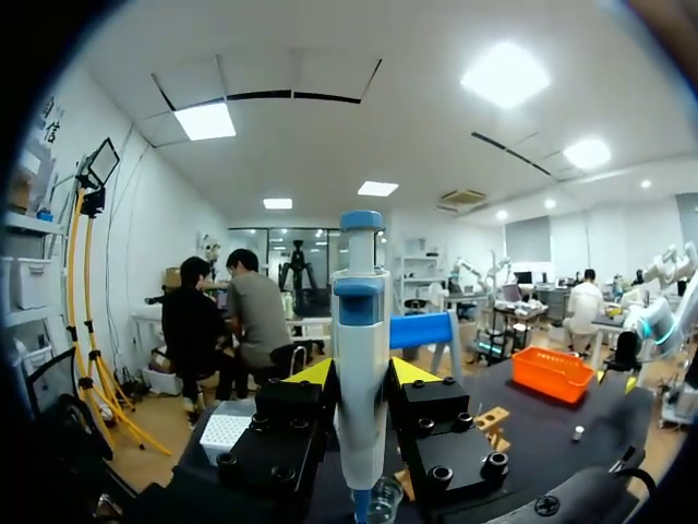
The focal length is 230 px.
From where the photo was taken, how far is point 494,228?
18.976 feet

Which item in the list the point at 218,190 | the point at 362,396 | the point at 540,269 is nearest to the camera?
the point at 362,396

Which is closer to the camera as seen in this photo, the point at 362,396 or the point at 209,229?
the point at 362,396

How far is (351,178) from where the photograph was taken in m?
3.50

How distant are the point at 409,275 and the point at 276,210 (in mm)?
3391

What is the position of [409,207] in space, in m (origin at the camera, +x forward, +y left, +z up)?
(5.030, -1.113, 1.485)

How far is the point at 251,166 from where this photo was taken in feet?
9.23

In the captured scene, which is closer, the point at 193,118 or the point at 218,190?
the point at 193,118

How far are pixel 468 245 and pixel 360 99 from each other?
4838 mm

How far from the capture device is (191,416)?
1201 mm

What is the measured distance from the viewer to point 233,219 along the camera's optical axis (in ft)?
17.61

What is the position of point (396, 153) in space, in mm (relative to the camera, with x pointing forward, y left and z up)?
(2669, -463, 1542)

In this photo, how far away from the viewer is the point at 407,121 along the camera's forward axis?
6.424 feet

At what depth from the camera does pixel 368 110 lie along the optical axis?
1815 millimetres

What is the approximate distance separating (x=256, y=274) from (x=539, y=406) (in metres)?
1.62

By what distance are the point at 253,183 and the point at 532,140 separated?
13.587 ft

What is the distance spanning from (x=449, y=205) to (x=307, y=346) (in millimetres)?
4504

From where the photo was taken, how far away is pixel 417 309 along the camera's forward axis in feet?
10.58

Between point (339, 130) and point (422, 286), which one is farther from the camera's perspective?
point (422, 286)

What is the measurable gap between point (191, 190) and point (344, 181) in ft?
8.76

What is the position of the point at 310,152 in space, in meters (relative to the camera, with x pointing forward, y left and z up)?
(2.618, 0.638, 1.544)

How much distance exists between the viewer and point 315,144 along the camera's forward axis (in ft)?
8.02

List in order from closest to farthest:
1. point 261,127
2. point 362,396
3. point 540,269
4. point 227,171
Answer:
1. point 362,396
2. point 261,127
3. point 227,171
4. point 540,269
